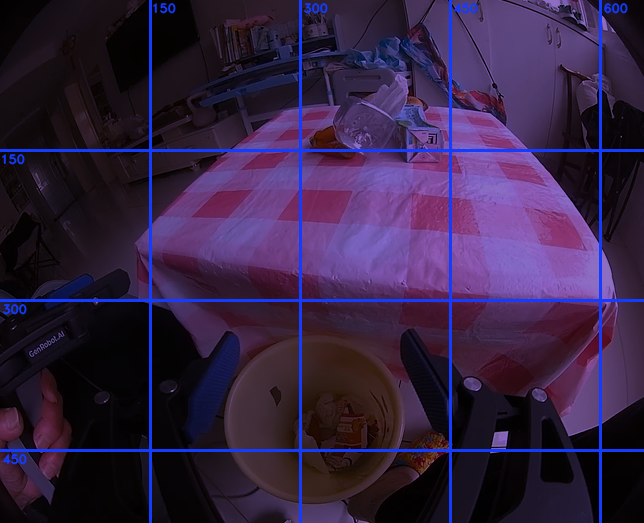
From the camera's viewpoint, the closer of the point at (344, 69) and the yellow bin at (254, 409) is the yellow bin at (254, 409).
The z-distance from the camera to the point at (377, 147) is 0.253m.
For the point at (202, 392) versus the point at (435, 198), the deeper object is the point at (435, 198).
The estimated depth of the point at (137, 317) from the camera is 0.259m.
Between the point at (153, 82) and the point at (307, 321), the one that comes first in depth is the point at (307, 321).
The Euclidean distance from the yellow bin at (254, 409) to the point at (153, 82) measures 2.533m.
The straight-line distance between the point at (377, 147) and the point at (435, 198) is 0.093m.
